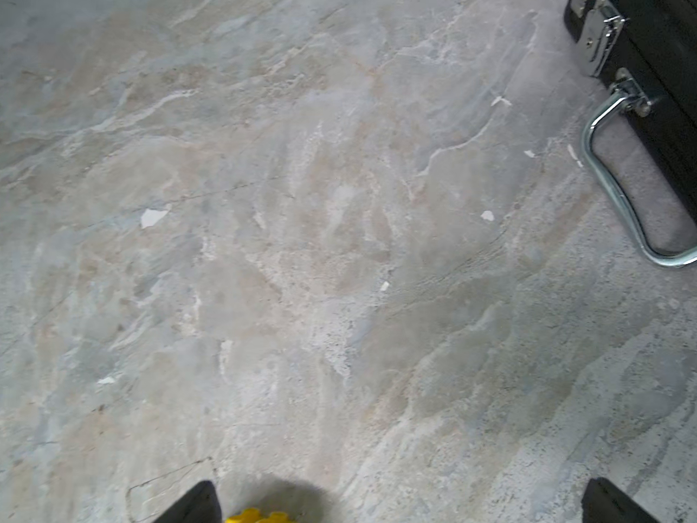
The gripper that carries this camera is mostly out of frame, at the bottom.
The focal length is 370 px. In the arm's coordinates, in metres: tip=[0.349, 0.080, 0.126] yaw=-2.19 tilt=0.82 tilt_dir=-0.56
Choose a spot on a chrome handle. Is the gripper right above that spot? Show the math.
Chrome handle: pixel (614, 190)
Where the gripper would land: (409, 468)
Error right in the image ≈ 0.137 m
Error up in the image ≈ 0.159 m
Image right, in the arm's axes = (cos(yaw), sin(yaw)) = (cos(-2.19), sin(-2.19)) = (-0.580, -0.814)
Image up, in the arm's axes = (-sin(yaw), cos(yaw)) = (0.814, -0.580)
Move = error right · image right + error up · image up = 0.137 · (-0.580, -0.814) + 0.159 · (0.814, -0.580) = (0.050, -0.204) m
Target = tip + move = (0.349, 0.080) + (0.050, -0.204) = (0.399, -0.124) m
Length of the move = √(0.050² + (-0.204)²) = 0.210 m
Lined up (within 0.02 m)? 0.210 ≥ 0.02, so no
